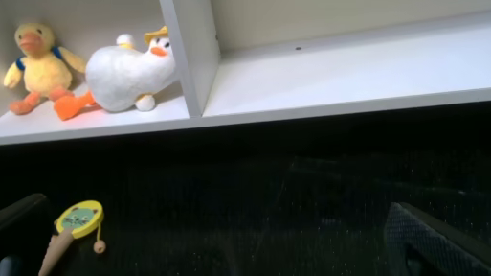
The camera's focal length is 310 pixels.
Only counting the approach direction, the duck seen at (38, 66) is forward of the fingertip plane by 29.9 cm.
The left/right displacement of the rattle seen at (76, 222) relative to the tool tip is 14.1 cm left.
The duck seen at (38, 66) lies to the gripper's left.
The fingertips would come level with the rattle seen at (76, 222) after a forward move of 12.6 cm.
